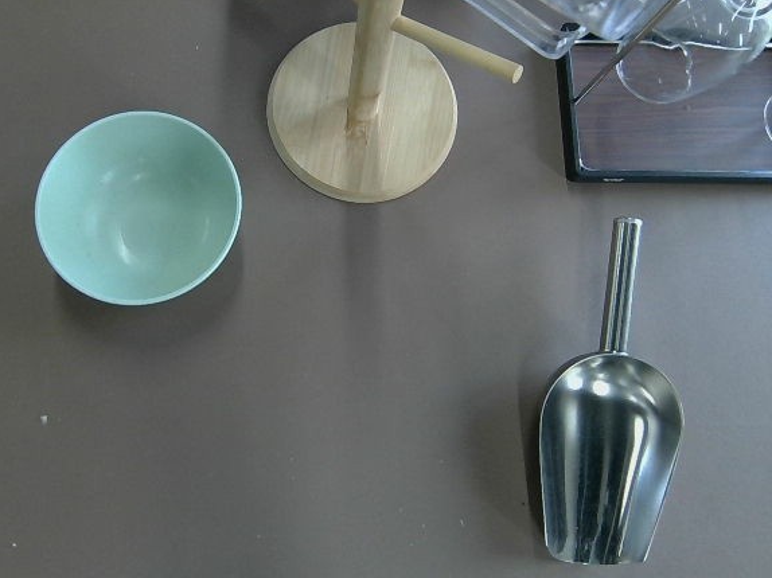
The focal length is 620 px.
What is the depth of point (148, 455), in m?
0.433
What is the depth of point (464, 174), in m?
0.492
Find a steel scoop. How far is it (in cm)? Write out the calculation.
Position in the image: (612, 464)
Opposite edges: (550, 383), (678, 400)
Apparent size = √((678 − 550)² + (400 − 383)²) = 129 px
Physical size ≈ 8.5 cm
Depth = focal length × physical size / apparent size = 620 × 8.5 / 129 = 40.9 cm
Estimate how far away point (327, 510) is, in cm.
43.1
